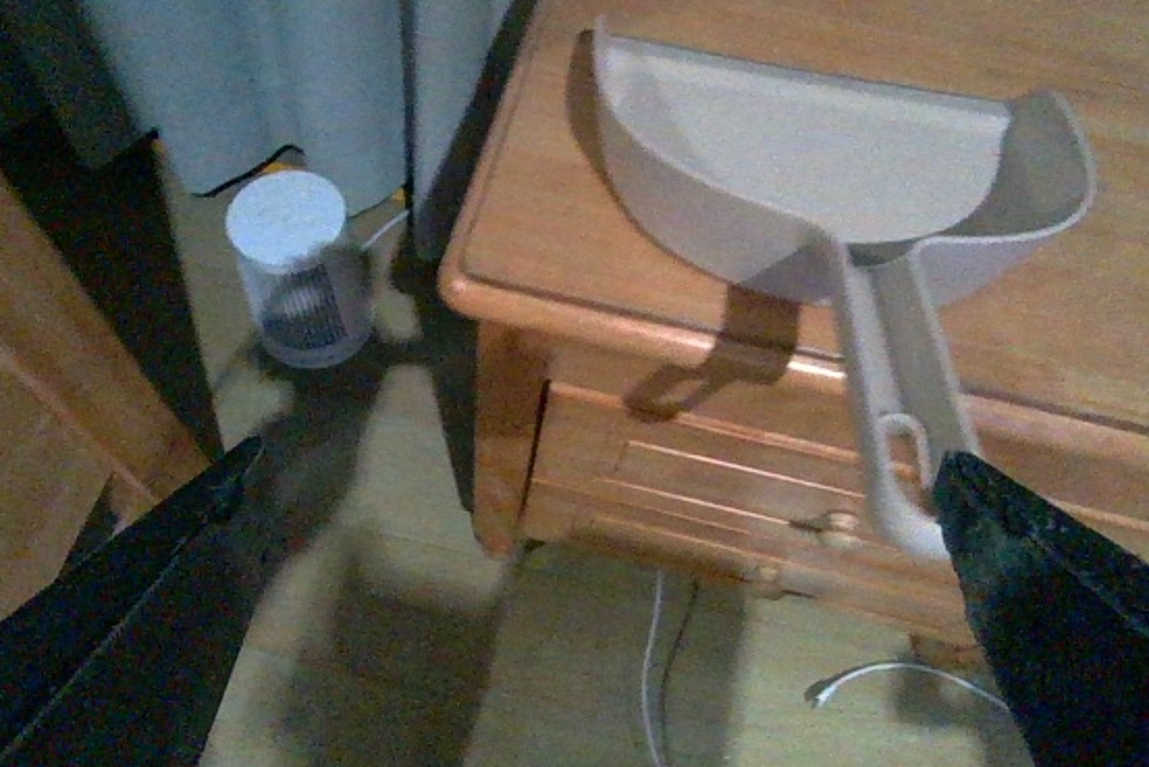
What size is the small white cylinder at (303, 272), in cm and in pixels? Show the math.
Actual size ~ 20.4 cm
Opposite edges: (273, 175), (331, 363)
Apparent size = sqrt((331 - 273)**2 + (363 - 175)**2) = 197 px
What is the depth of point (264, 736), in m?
0.68
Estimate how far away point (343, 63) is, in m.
0.75
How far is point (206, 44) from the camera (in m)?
0.79
